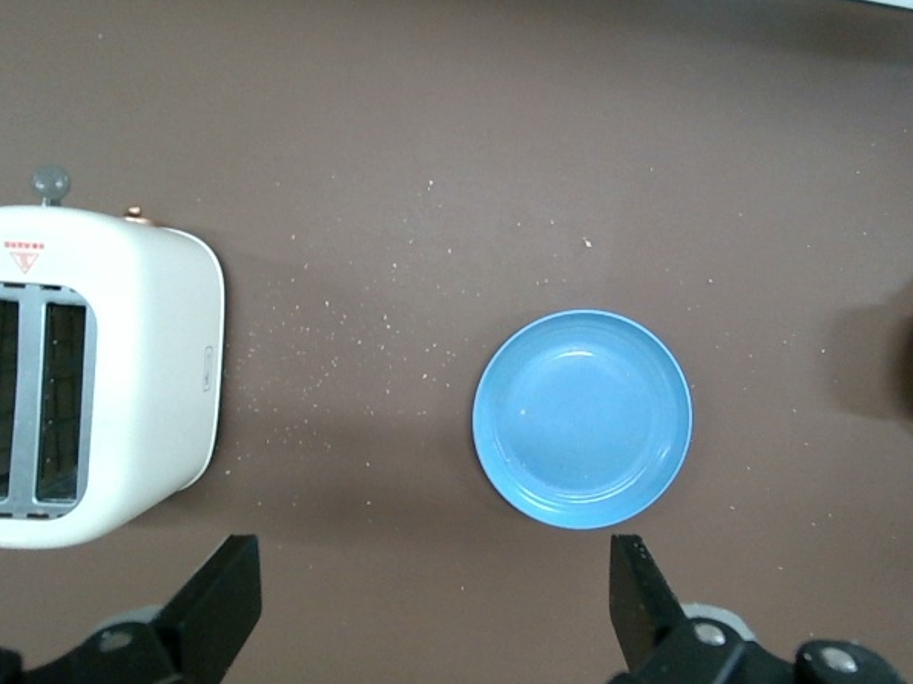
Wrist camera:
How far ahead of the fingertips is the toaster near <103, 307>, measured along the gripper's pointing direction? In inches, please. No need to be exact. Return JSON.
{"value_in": 8}

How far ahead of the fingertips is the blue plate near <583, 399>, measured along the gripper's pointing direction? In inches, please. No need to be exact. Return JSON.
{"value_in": 15}

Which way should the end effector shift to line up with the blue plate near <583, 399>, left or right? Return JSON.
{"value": "right"}

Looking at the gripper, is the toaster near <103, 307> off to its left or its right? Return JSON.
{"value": "left"}

